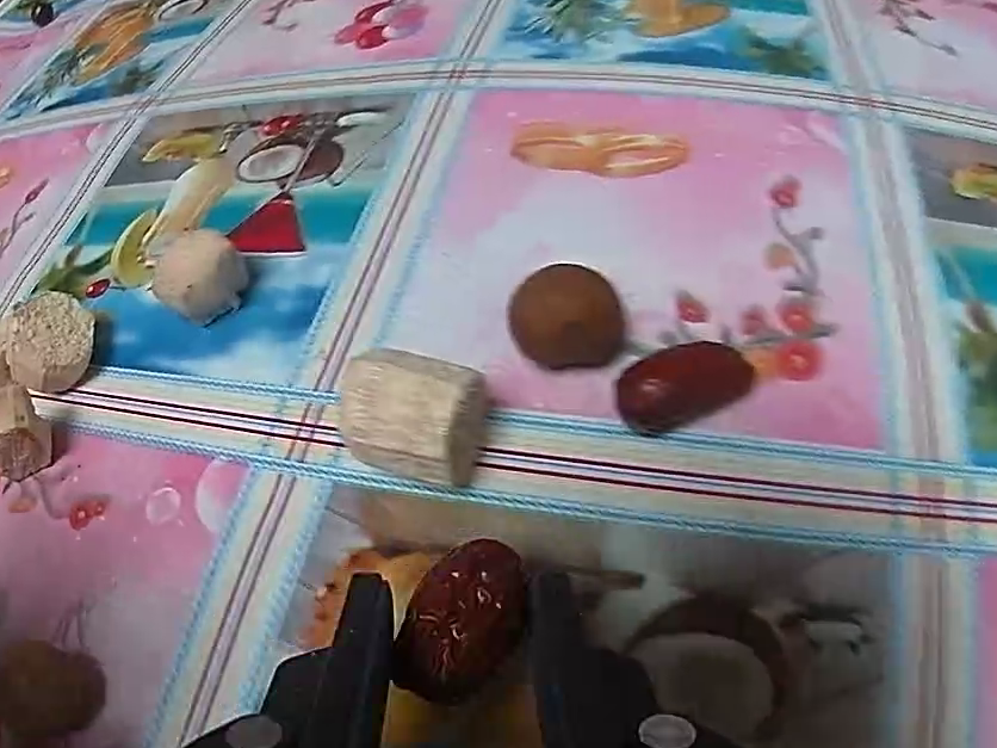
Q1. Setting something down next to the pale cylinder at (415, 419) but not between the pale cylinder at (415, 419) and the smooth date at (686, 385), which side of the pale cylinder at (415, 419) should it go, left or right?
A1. left

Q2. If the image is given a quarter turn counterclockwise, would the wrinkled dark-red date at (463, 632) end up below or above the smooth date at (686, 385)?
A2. below

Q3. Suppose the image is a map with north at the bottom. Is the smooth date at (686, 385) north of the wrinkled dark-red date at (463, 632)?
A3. no

